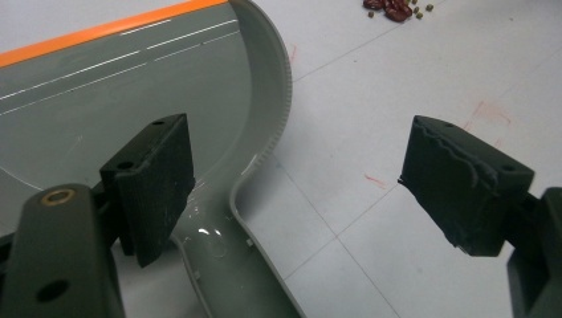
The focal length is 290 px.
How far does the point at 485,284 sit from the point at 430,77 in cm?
13.8

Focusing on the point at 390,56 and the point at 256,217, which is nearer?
the point at 256,217

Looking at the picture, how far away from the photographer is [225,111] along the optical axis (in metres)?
0.174

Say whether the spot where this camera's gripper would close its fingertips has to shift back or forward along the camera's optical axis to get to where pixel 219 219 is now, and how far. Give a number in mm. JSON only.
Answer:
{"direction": "forward", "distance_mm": 34}

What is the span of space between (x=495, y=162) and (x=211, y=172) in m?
0.125

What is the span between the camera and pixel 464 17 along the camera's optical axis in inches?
9.54

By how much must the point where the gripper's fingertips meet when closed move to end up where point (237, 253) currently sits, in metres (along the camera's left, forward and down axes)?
(0.025, 0.030, 0.050)

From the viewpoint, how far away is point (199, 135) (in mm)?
165

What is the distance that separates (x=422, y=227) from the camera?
0.160 metres

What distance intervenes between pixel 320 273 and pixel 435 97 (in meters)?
0.146

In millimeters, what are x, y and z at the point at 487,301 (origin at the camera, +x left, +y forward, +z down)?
(-107, 148, 74)

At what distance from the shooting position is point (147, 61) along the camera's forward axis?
18.0cm

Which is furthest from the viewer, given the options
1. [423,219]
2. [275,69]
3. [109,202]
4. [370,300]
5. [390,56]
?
[390,56]

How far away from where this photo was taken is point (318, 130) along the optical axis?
17.7cm

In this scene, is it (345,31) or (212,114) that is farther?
(345,31)

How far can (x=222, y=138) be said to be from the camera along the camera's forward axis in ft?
0.547

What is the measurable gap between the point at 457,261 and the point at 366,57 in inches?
5.65

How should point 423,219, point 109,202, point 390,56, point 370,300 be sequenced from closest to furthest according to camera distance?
point 109,202, point 370,300, point 423,219, point 390,56

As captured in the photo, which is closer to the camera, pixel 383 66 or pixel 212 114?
pixel 212 114

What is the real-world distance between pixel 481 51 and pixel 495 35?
2.7cm

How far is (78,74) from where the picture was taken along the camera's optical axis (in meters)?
0.169

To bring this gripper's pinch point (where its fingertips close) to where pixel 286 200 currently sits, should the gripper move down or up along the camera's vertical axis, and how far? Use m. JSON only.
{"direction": "down", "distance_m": 0.027}

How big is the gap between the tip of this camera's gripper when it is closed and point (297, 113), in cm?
7.6

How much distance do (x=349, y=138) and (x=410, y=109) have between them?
0.052 m

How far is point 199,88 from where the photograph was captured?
7.01 inches

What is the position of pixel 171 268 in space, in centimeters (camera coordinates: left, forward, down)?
(5.2, 13.5, 5.1)

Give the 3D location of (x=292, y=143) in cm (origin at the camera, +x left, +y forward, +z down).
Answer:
(-0.7, 17.1, -0.9)
